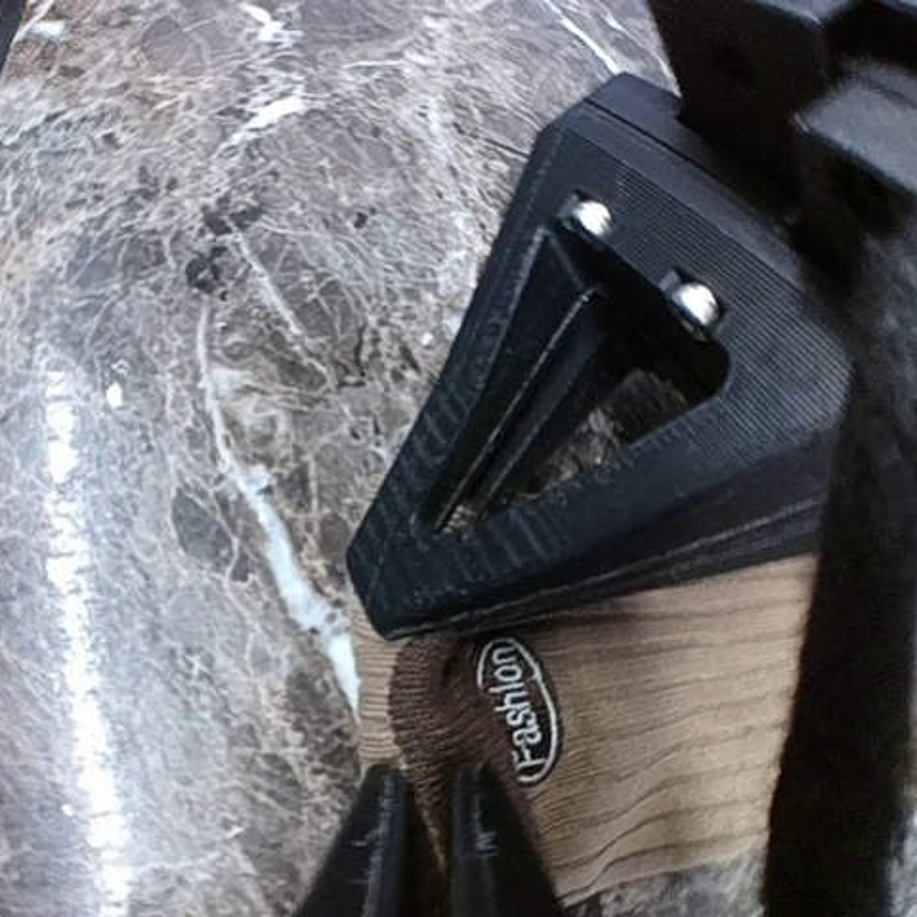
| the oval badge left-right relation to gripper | Right. |
